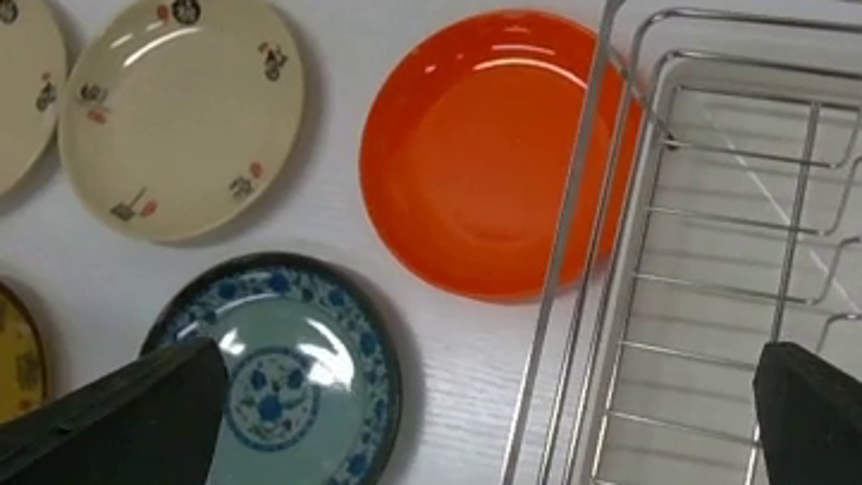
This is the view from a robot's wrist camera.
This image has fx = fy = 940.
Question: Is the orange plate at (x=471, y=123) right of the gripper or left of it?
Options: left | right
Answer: left

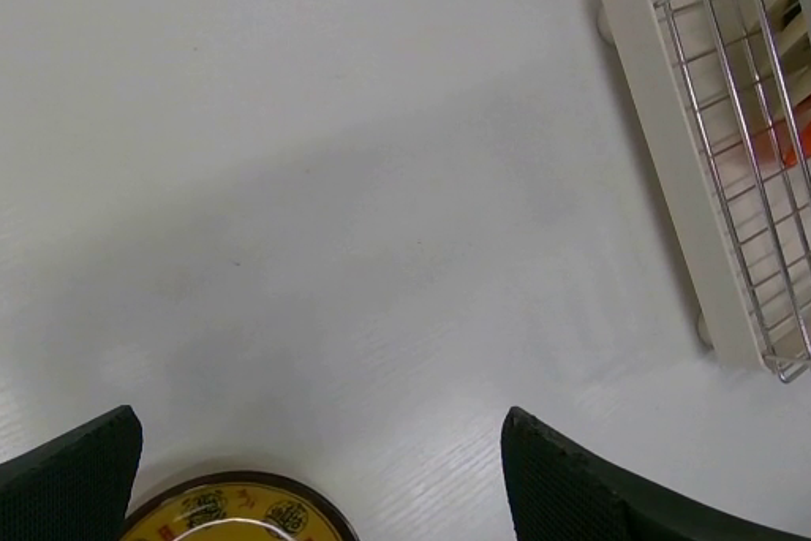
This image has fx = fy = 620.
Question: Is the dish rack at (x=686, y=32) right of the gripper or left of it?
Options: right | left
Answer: right

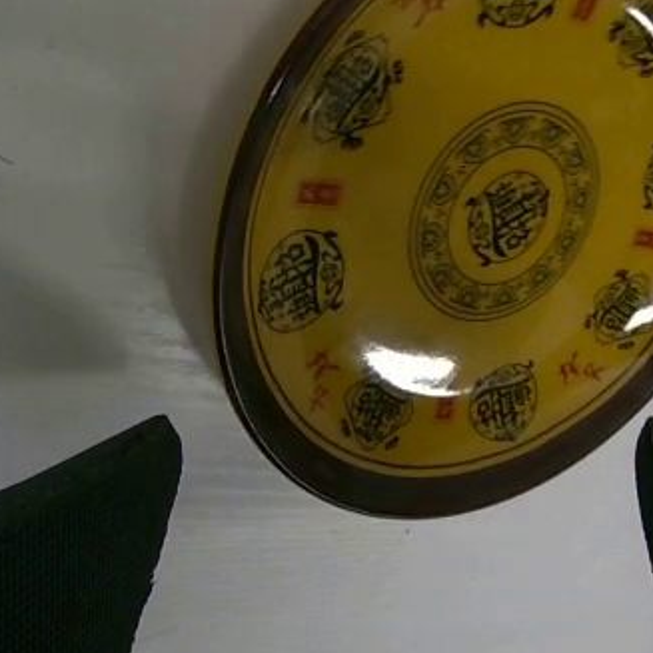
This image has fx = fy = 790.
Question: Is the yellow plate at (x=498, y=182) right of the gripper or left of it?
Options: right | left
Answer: right

